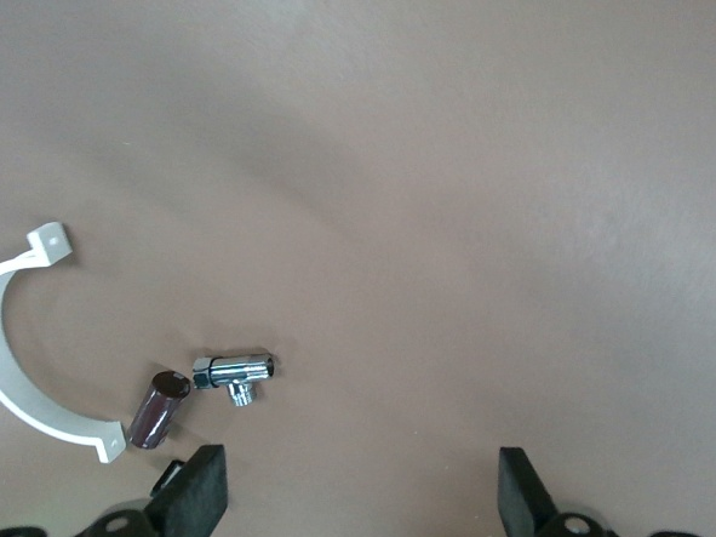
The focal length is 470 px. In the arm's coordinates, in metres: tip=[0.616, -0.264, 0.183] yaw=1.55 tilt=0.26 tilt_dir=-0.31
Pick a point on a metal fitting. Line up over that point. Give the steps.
Metal fitting: at (238, 372)
Where the gripper would land: (395, 297)
Offset right in the image ≈ -0.119 m
Offset up in the image ≈ -0.055 m
Image right, in the arm's axes = (cos(yaw), sin(yaw)) = (cos(1.55), sin(1.55)) = (0.021, 1.000)
Image up, in the arm's axes = (-sin(yaw), cos(yaw)) = (-1.000, 0.021)
Move = offset right × image right + offset up × image up = -0.119 × (0.021, 1.000) + (-0.055) × (-1.000, 0.021) = (0.053, -0.120) m
New position = tip + move = (0.616, -0.264) + (0.053, -0.120) = (0.669, -0.384) m
Length of the move = √(0.053² + (-0.120)²) = 0.131 m
Lined up before the move (within 0.02 m)? 0.131 ≥ 0.02, so no
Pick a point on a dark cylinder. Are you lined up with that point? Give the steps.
Dark cylinder: at (171, 387)
Where the gripper would land: (395, 297)
Offset right in the image ≈ -0.177 m
Offset up in the image ≈ -0.072 m
Image right, in the arm's axes = (cos(yaw), sin(yaw)) = (cos(1.55), sin(1.55)) = (0.021, 1.000)
Image up, in the arm's axes = (-sin(yaw), cos(yaw)) = (-1.000, 0.021)
Move = offset right × image right + offset up × image up = -0.177 × (0.021, 1.000) + (-0.072) × (-1.000, 0.021) = (0.068, -0.179) m
New position = tip + move = (0.616, -0.264) + (0.068, -0.179) = (0.684, -0.443) m
Length of the move = √(0.068² + (-0.179)²) = 0.191 m
Lined up (within 0.02 m)? 0.191 ≥ 0.02, so no
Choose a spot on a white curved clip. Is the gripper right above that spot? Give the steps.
White curved clip: at (22, 399)
Where the gripper would land: (395, 297)
Offset right in the image ≈ -0.310 m
Offset up in the image ≈ -0.087 m
Image right, in the arm's axes = (cos(yaw), sin(yaw)) = (cos(1.55), sin(1.55)) = (0.021, 1.000)
Image up, in the arm's axes = (-sin(yaw), cos(yaw)) = (-1.000, 0.021)
Move = offset right × image right + offset up × image up = -0.310 × (0.021, 1.000) + (-0.087) × (-1.000, 0.021) = (0.080, -0.312) m
New position = tip + move = (0.616, -0.264) + (0.080, -0.312) = (0.696, -0.576) m
Length of the move = √(0.080² + (-0.312)²) = 0.322 m
Lined up (within 0.02 m)? 0.322 ≥ 0.02, so no
